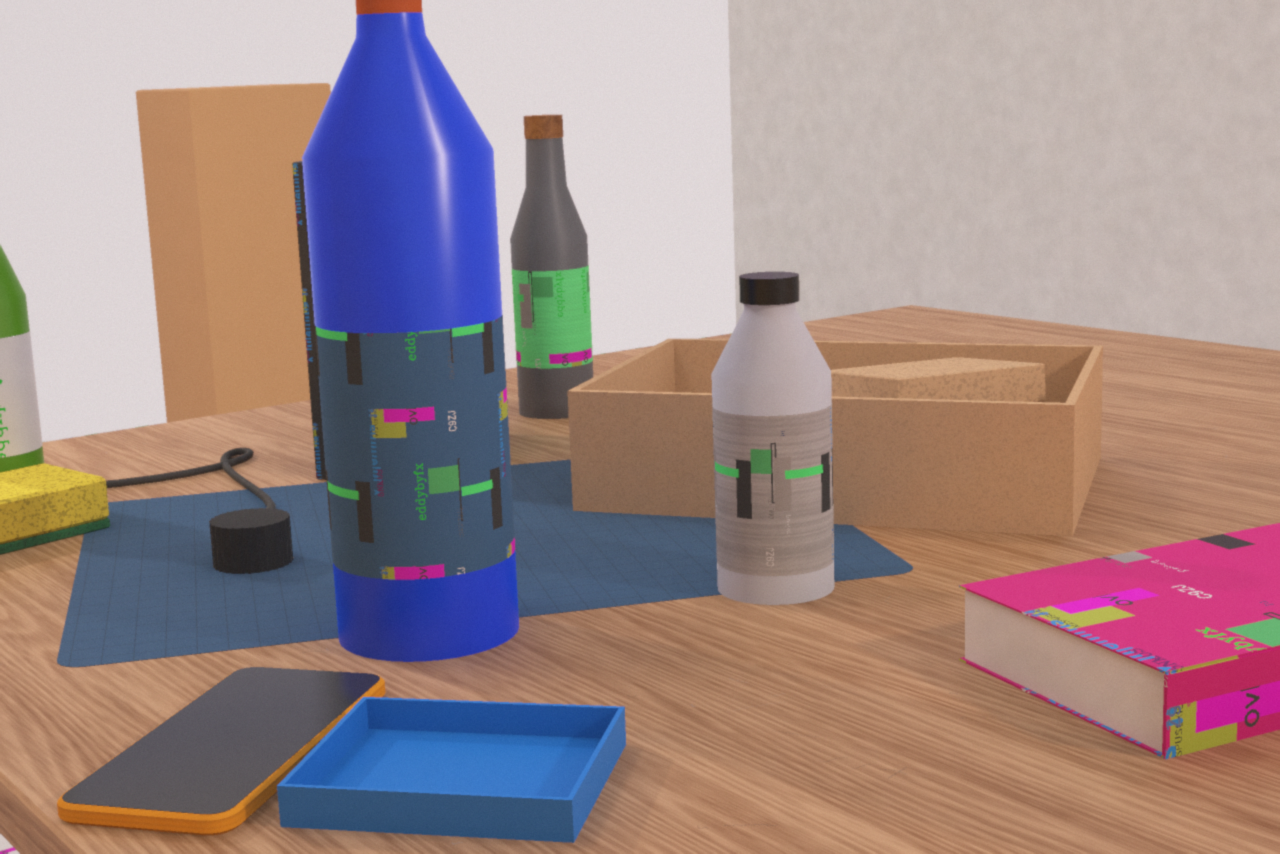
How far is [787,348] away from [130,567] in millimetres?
401

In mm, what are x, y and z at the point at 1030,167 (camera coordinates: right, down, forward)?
(1162, -772, 5227)

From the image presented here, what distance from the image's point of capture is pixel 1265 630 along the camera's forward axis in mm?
712

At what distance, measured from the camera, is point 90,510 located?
107.1 centimetres

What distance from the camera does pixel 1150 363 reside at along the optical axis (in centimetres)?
149.9

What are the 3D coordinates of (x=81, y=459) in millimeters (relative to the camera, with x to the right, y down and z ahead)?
(-407, 24, 1281)

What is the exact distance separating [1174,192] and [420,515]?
432.6 cm

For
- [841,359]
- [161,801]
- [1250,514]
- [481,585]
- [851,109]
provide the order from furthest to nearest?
[851,109] → [841,359] → [1250,514] → [481,585] → [161,801]

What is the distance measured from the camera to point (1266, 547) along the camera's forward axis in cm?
82.7

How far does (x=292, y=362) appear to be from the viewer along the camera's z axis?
3.70 metres

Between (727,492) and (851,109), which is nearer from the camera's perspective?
(727,492)

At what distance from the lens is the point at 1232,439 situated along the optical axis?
1.21 meters

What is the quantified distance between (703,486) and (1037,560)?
0.21 m

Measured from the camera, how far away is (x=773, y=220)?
20.818ft

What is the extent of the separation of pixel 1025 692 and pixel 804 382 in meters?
0.19

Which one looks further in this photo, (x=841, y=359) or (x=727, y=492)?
(x=841, y=359)

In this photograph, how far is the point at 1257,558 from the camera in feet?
2.66
